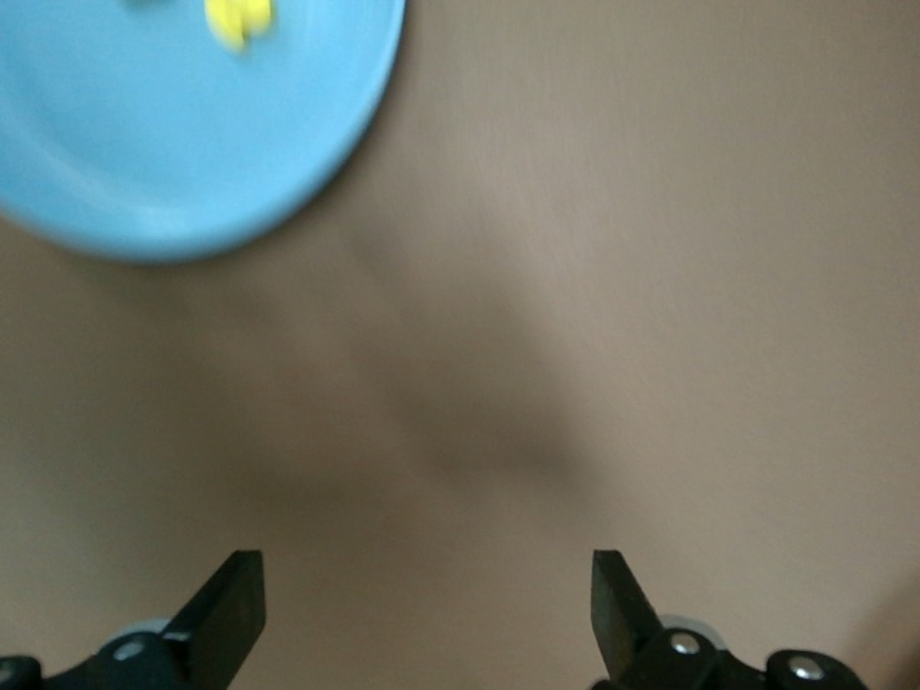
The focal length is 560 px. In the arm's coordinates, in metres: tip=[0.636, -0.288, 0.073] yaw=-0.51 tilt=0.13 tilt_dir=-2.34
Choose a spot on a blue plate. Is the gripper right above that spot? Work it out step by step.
Blue plate: at (158, 144)
Spot straight below the gripper: (447, 454)
Gap right in the image: about -0.110 m
Gap up in the image: about 0.130 m
Image right, in the arm's axes = (cos(yaw), sin(yaw)) = (cos(-0.51), sin(-0.51)) = (0.873, -0.488)
Image up, in the arm's axes = (-sin(yaw), cos(yaw)) = (0.488, 0.873)
Move = gap right * image right + gap up * image up = -0.110 * (0.873, -0.488) + 0.130 * (0.488, 0.873) = (-0.033, 0.167) m
New position = tip + move = (0.636, -0.288) + (-0.033, 0.167) = (0.603, -0.121) m
Length of the move = sqrt((-0.033)^2 + 0.167^2) = 0.170 m
Lined up (within 0.02 m)? 0.170 >= 0.02, so no
